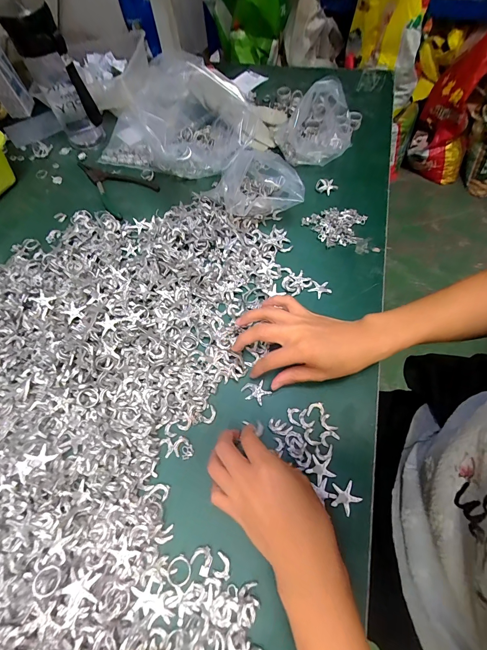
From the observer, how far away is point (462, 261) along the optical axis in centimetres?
129.1

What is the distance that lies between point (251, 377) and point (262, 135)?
0.435 m

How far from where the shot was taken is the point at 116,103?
0.583 metres

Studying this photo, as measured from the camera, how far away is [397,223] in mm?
1458

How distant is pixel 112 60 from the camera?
0.590 metres

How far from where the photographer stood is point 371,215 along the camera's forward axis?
45.1 centimetres

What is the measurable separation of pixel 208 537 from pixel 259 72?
2.679 feet

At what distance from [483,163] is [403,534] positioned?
1.704m

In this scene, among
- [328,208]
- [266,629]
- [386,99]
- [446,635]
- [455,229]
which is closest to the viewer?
[266,629]

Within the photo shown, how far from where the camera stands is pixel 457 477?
0.256 meters

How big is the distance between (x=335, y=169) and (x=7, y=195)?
550 mm

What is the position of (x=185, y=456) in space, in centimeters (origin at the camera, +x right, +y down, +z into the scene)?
(-6.1, 13.7, 31.6)

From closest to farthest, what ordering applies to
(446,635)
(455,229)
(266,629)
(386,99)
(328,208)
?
(266,629) < (446,635) < (328,208) < (386,99) < (455,229)

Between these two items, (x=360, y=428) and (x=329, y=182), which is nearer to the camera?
(x=360, y=428)

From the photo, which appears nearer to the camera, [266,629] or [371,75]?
[266,629]

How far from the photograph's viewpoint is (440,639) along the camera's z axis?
1.001ft

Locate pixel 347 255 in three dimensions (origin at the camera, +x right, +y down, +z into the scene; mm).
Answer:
(146, -97, 423)

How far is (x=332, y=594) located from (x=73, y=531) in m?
0.230

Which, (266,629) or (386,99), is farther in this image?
(386,99)

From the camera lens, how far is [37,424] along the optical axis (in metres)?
0.330

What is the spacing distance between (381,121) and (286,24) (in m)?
1.212

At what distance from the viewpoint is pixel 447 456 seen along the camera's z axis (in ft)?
0.870

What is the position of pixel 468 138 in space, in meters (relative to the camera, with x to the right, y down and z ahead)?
(1.018, -0.846, 1.349)
